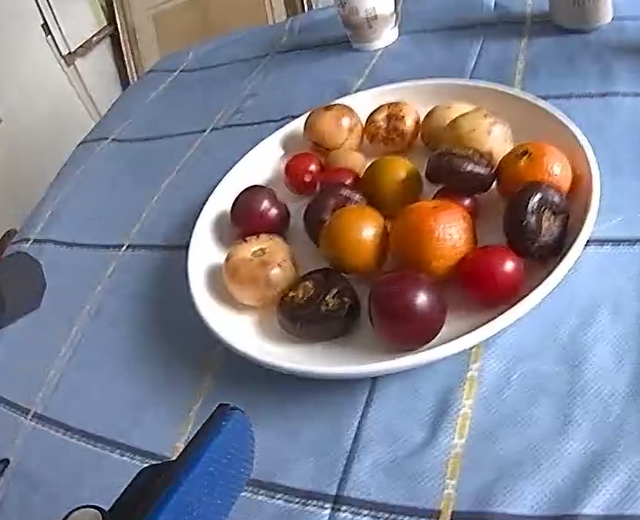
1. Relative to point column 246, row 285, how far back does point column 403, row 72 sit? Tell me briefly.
About 7.5in.
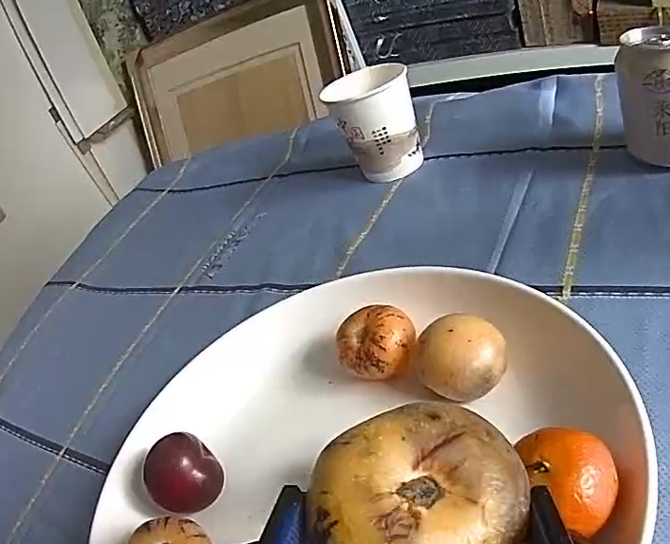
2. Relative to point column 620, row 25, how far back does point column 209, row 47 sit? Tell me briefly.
About 13.2in.
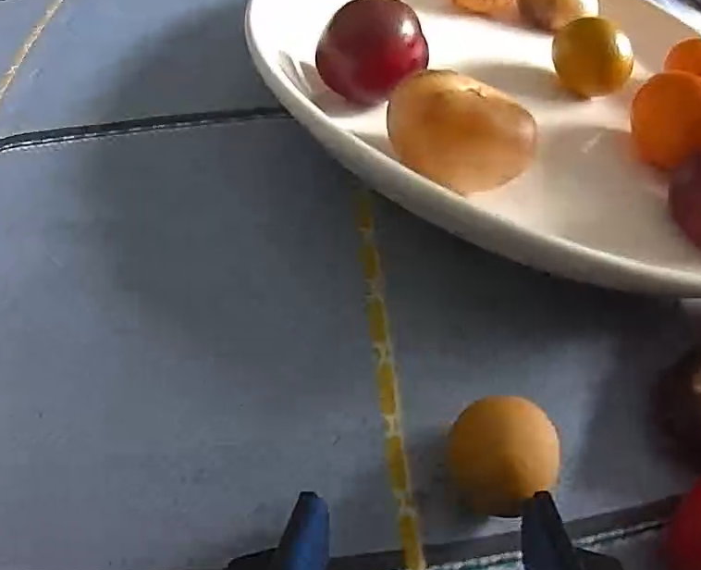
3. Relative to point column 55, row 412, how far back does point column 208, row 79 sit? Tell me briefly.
About 3.5in.
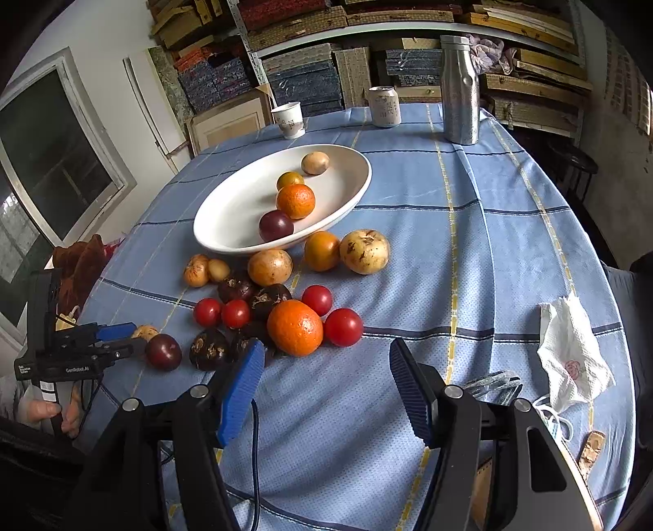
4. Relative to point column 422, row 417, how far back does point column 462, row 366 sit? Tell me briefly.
About 3.6in.
